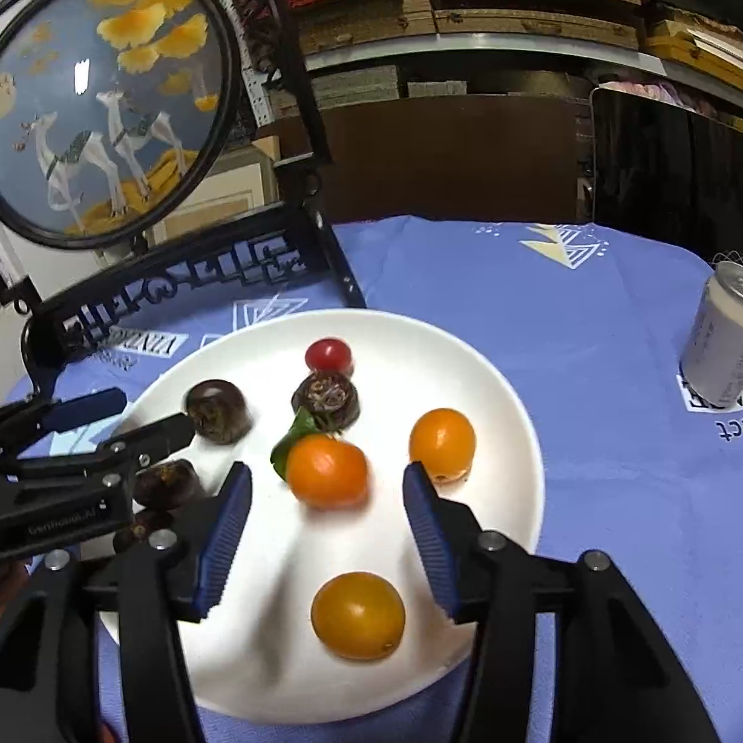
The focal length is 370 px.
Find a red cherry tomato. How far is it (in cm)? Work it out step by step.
Pixel: (329, 354)
Endpoints: (305, 353), (352, 357)
Size in the image = √((352 − 305)² + (357 − 353)²) = 47 px
True size ≈ 3.1 cm
Depth = focal length × true size / size in the image = 370 × 3.1 / 47 = 24.4 cm
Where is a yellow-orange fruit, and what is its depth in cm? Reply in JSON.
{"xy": [357, 615], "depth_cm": 11.4}
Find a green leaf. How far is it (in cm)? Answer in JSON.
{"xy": [292, 440], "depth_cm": 18.6}
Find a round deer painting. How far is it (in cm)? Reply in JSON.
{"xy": [102, 117], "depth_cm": 23.1}
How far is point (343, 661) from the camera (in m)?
0.12
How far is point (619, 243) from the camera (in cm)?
30.9
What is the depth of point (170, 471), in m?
0.18
